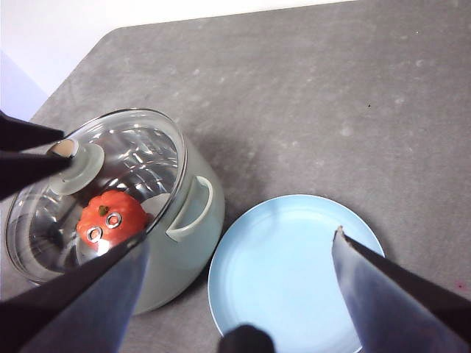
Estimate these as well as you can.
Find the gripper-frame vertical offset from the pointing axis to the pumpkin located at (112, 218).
10.8 cm down

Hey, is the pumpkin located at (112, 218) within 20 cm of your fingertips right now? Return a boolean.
False

